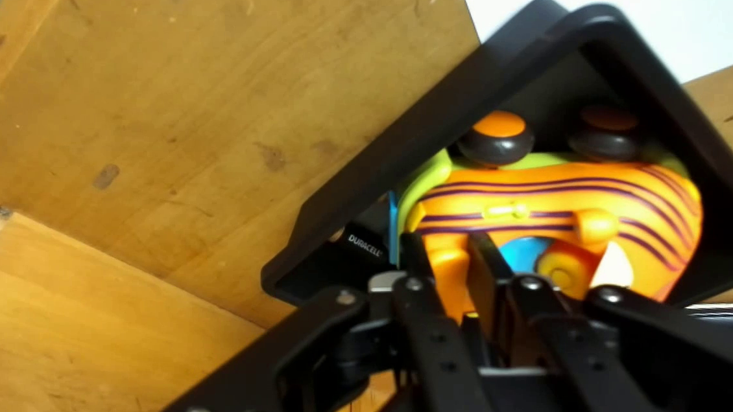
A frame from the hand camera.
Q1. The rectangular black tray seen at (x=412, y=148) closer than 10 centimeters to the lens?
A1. No.

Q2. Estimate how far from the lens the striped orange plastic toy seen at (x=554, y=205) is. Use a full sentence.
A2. The depth of the striped orange plastic toy seen at (x=554, y=205) is 16.7 centimeters.

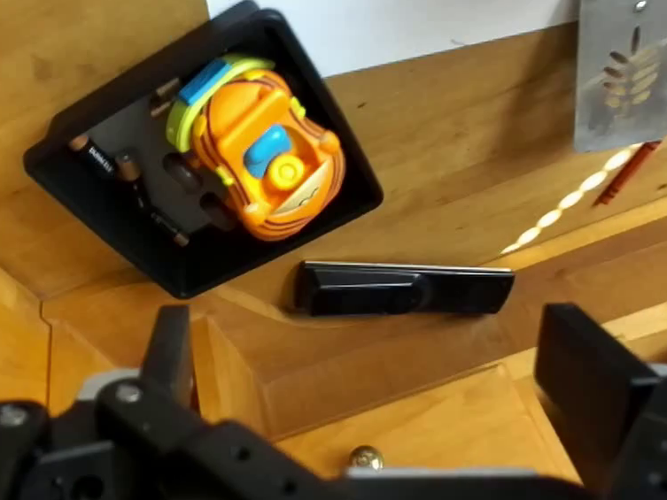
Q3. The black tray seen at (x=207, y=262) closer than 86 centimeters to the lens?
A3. Yes.

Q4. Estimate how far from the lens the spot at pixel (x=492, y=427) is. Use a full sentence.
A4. The depth of the spot at pixel (x=492, y=427) is 42.4 centimeters.

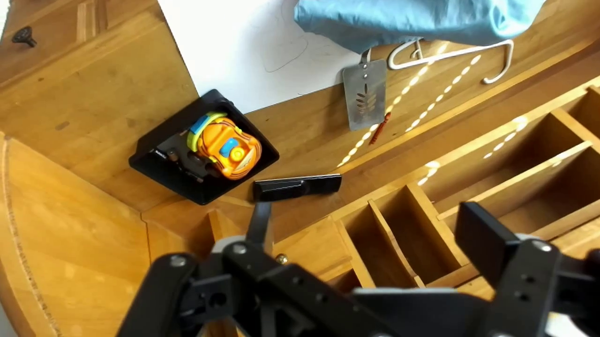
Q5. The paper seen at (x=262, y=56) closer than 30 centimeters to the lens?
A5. No.

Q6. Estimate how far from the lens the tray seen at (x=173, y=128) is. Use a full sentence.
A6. The depth of the tray seen at (x=173, y=128) is 47.3 centimeters.

